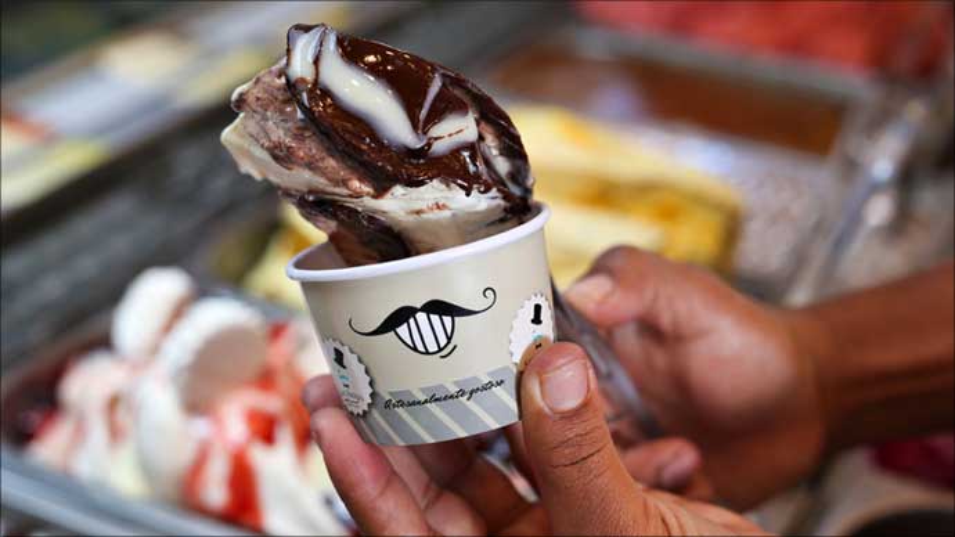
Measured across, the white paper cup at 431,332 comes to 68 mm.
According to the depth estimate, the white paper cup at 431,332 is 431 mm from the camera.
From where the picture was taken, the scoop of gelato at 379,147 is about 418 mm away.
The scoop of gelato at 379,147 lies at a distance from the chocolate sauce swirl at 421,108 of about 16 mm.
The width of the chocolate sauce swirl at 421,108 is 39 mm.
